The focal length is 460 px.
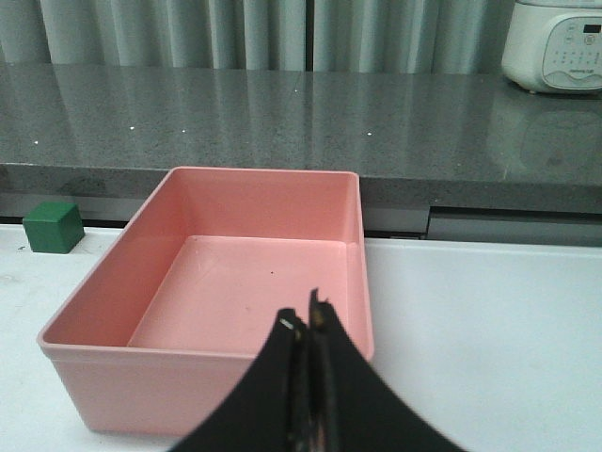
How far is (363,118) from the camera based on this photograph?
2.653ft

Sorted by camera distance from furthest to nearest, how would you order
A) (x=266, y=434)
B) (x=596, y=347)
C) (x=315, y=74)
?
1. (x=315, y=74)
2. (x=596, y=347)
3. (x=266, y=434)

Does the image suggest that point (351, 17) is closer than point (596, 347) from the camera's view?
No

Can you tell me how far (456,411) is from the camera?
0.400m

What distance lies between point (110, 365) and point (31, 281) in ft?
0.964

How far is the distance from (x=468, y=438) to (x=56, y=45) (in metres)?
1.247

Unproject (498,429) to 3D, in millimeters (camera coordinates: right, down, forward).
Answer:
(165, 177, 385)

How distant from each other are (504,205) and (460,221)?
5.9 cm

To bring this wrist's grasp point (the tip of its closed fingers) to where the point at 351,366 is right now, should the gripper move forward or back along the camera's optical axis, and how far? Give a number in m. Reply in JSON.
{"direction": "back", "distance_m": 0.032}

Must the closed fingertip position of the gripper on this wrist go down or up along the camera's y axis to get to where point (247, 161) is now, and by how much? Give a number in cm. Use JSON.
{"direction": "up", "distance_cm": 10.6}

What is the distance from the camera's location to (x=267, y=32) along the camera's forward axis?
113.7cm

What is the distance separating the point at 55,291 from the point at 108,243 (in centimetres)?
10.2

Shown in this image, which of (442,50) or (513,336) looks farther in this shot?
(442,50)

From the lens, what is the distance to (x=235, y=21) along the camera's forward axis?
114.2cm

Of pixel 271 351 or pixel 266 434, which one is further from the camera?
pixel 271 351

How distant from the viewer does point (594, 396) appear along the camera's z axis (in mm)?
413

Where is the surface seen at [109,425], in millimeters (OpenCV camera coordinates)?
(-151, 168, 374)

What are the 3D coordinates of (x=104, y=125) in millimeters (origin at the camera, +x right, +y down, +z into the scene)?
(-314, -145, 759)

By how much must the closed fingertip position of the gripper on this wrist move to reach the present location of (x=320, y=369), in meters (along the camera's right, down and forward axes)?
(0.001, -0.003, -0.029)

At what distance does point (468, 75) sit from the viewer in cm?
106.1

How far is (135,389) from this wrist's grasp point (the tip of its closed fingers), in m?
0.277

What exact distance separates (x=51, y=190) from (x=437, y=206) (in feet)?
1.733

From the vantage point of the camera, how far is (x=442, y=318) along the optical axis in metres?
0.501

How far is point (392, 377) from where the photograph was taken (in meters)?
0.433

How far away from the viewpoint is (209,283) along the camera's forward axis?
1.790 feet

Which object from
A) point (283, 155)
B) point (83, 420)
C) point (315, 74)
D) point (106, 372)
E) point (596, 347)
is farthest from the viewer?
point (315, 74)

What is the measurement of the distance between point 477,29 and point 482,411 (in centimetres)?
93.3
